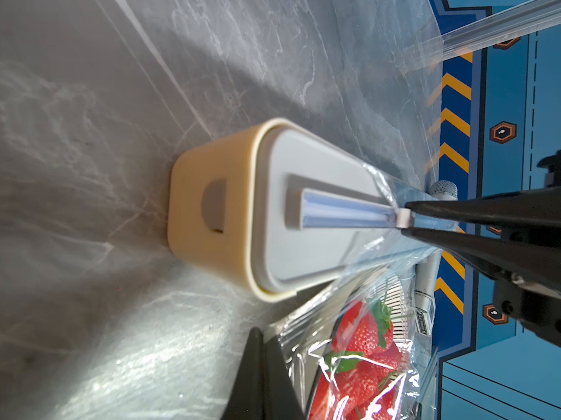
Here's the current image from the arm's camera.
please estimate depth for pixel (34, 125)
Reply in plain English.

I'd say 7.0 centimetres.

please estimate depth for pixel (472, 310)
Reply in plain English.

I'd say 61.3 centimetres.

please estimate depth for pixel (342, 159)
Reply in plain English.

I'd say 10.4 centimetres.

